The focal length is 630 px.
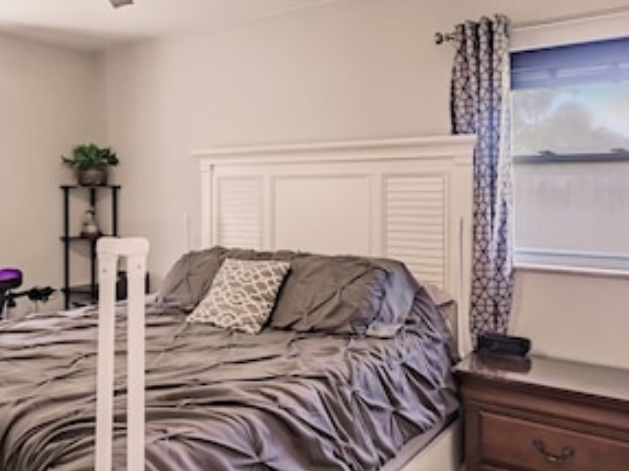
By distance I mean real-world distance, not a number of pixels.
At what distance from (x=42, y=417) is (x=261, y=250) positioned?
2.20 m

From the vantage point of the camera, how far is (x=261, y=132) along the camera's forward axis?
12.9 ft

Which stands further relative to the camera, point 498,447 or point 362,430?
point 498,447

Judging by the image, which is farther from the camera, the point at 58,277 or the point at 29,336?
the point at 58,277

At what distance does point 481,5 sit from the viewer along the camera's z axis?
3183 mm

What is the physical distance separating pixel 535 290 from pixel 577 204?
0.43 metres

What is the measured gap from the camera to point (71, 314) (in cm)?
297

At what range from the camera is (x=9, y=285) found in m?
3.56

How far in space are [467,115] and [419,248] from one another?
707 millimetres

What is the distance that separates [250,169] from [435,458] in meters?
1.93

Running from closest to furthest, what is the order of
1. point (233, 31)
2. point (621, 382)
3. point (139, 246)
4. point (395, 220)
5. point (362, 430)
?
point (139, 246)
point (362, 430)
point (621, 382)
point (395, 220)
point (233, 31)

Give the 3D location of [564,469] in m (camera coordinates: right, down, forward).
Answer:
(0.93, 0.89, 2.67)

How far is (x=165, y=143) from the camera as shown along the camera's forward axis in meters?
4.38

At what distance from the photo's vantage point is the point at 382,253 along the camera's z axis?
3443 mm

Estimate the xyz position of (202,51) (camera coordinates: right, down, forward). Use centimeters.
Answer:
(-78, -127, 416)

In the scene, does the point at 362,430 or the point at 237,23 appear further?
the point at 237,23

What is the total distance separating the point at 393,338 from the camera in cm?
277

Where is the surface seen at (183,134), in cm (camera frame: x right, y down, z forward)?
(-94, -71, 429)

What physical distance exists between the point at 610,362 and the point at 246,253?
5.76ft

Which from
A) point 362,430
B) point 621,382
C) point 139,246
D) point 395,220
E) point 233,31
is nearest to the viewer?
point 139,246

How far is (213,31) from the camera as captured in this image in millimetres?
4101

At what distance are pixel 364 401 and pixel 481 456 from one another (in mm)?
832

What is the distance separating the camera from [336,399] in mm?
2157
